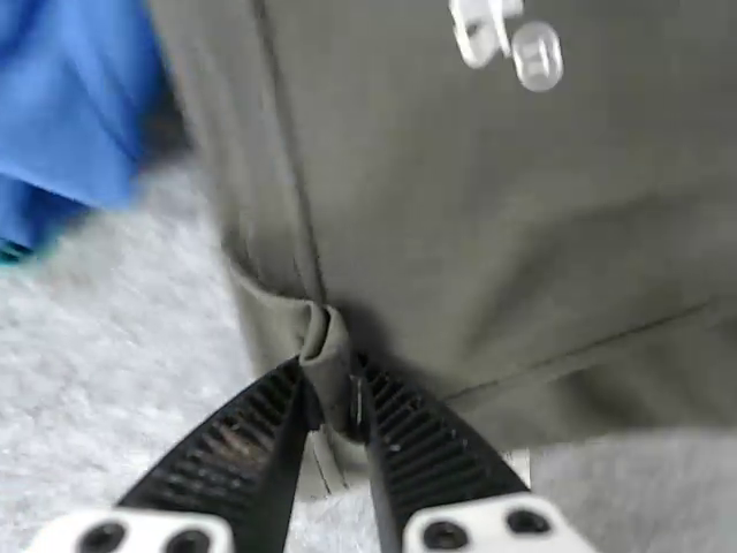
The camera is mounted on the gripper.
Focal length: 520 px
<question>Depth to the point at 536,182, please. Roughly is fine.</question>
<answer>0.13 meters</answer>
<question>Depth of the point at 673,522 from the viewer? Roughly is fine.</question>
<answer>0.20 meters</answer>
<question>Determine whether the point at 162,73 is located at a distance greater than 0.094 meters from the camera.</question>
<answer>yes</answer>
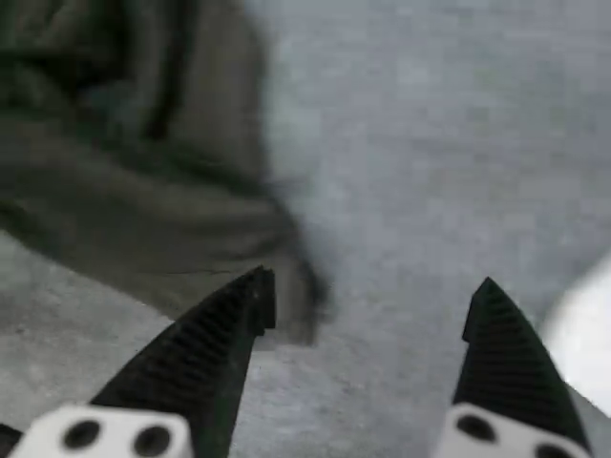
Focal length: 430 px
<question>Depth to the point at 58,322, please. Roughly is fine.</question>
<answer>0.23 meters</answer>
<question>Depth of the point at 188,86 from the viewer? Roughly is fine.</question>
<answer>0.18 meters</answer>
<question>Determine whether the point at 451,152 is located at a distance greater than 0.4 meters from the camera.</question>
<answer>no</answer>
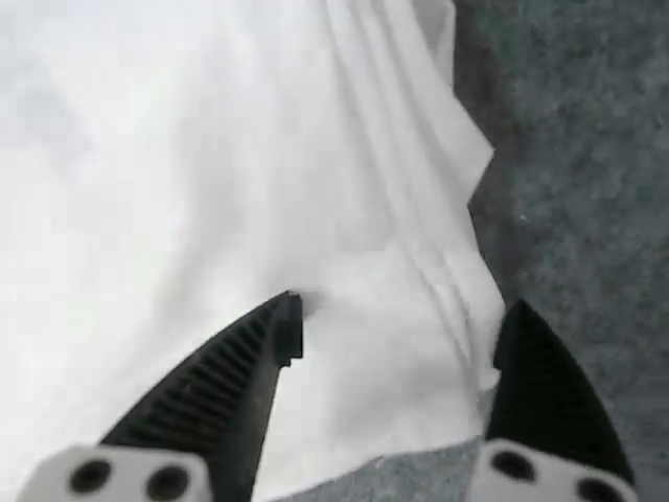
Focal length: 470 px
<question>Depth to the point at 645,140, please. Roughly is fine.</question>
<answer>0.11 meters</answer>
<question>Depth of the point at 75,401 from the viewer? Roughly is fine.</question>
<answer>0.16 meters</answer>
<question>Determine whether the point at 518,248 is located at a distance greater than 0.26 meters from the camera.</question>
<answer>no</answer>
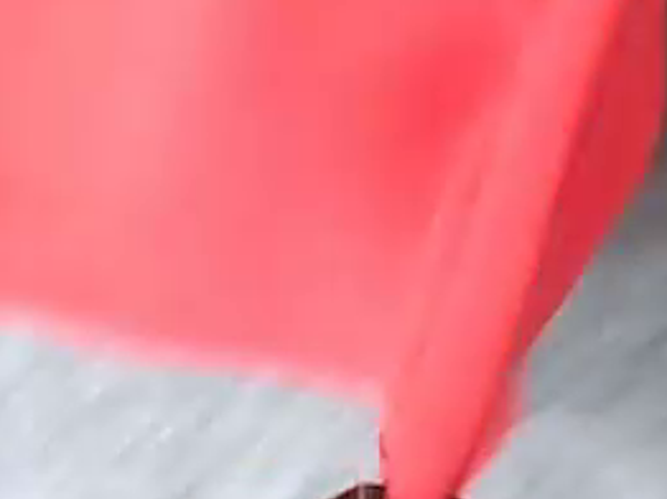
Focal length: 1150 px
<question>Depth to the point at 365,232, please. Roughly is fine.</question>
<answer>0.16 meters</answer>
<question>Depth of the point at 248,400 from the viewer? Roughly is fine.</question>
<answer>0.18 meters</answer>
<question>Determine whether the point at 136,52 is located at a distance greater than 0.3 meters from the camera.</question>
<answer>no</answer>
